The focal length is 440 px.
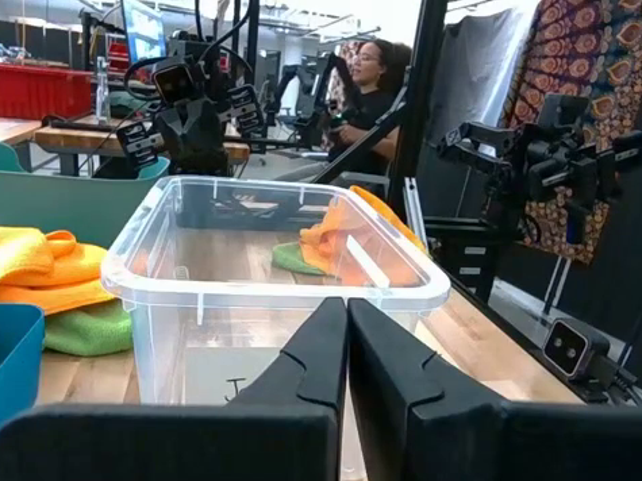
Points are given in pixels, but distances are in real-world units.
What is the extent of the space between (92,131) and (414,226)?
1517 millimetres

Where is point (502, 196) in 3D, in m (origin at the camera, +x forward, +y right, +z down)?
(0.891, 0.365, -0.088)

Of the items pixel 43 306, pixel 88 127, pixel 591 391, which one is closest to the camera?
pixel 43 306

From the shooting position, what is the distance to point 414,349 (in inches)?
3.01

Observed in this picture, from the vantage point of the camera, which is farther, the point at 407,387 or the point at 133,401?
the point at 133,401

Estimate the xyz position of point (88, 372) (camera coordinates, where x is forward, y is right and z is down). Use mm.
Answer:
(360, -196, 111)

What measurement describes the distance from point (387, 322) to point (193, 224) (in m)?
0.373

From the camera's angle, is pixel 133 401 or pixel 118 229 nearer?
pixel 133 401

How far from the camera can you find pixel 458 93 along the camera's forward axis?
12.953 feet

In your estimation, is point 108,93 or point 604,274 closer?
point 108,93

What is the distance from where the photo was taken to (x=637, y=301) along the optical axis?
92.27 inches

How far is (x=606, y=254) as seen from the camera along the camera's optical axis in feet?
8.324

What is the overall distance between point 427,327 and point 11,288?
42.2 centimetres

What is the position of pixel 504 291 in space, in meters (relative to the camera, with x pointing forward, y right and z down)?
(3.346, 1.393, 0.385)

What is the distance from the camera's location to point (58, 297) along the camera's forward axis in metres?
0.381

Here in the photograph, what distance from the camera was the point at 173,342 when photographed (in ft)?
0.735

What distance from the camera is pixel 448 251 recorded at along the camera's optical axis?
2.906 feet

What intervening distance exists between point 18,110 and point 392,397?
224.7 cm

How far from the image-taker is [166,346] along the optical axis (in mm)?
224

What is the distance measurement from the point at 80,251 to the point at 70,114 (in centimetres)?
179.9

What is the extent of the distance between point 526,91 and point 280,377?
364.0cm

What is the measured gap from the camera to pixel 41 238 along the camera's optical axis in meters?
0.410

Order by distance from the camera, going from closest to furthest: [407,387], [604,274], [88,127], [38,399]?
[407,387]
[38,399]
[88,127]
[604,274]
